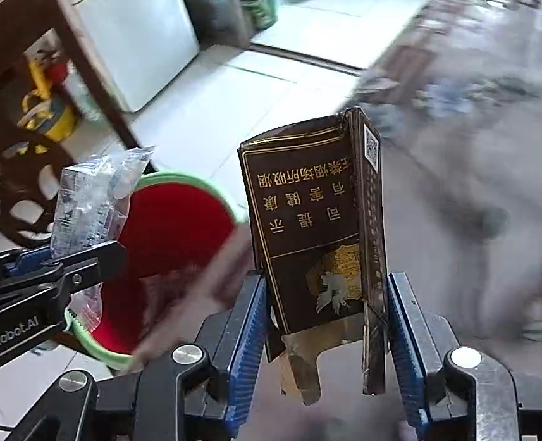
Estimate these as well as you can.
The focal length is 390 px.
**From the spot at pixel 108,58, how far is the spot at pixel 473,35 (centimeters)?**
144.4 cm

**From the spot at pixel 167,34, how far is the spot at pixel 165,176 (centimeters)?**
140.4 cm

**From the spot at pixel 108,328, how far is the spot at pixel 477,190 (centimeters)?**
44.7 cm

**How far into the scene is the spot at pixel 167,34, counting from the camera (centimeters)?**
159.3 cm

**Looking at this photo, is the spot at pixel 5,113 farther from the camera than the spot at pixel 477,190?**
yes

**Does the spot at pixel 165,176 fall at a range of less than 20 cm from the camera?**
no

